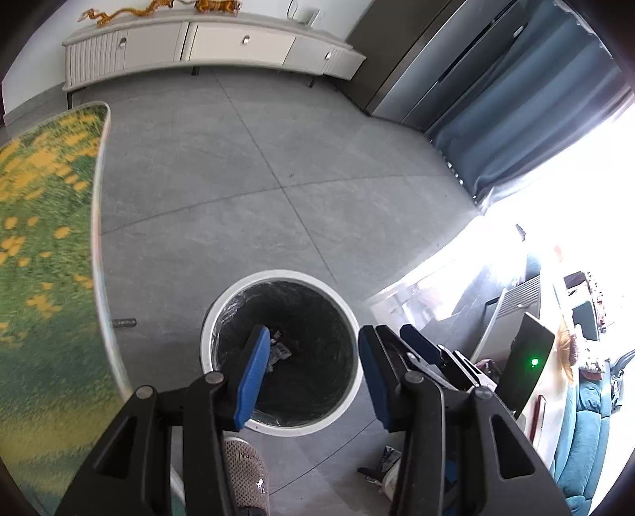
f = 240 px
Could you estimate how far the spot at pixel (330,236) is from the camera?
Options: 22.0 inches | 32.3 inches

32.3 inches

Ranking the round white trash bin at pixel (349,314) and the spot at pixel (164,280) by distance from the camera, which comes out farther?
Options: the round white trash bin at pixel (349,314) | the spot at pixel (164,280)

the spot at pixel (164,280)

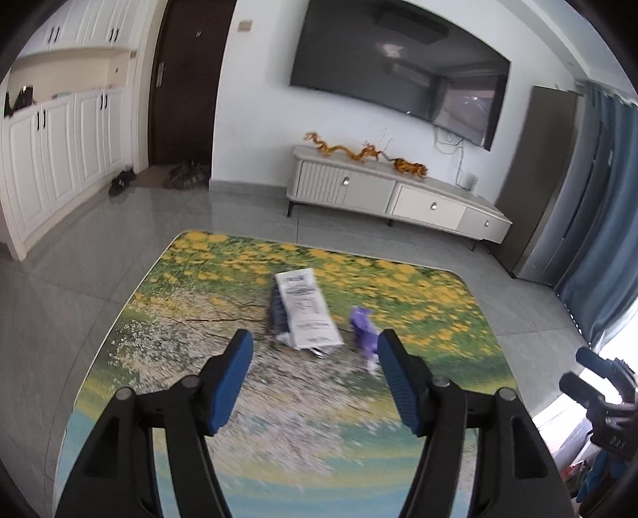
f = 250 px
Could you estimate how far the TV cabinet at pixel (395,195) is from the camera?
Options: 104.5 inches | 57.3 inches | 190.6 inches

57.3 inches

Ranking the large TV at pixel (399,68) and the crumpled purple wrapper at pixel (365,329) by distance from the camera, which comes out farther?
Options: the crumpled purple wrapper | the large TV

the large TV

